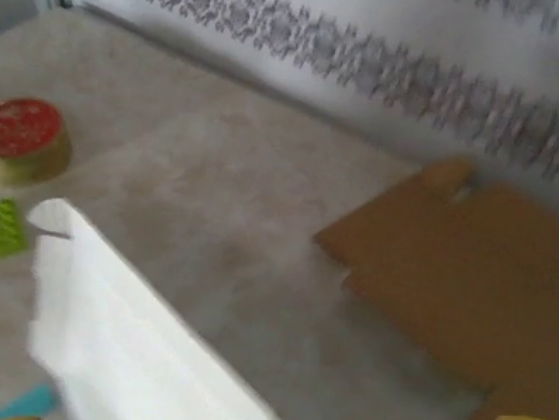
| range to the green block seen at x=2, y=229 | 49.3 cm |
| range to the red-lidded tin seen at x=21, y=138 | 53.7 cm |
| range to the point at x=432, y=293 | 48.0 cm |
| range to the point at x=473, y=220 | 54.4 cm |
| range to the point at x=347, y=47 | 60.5 cm |
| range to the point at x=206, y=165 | 58.4 cm |
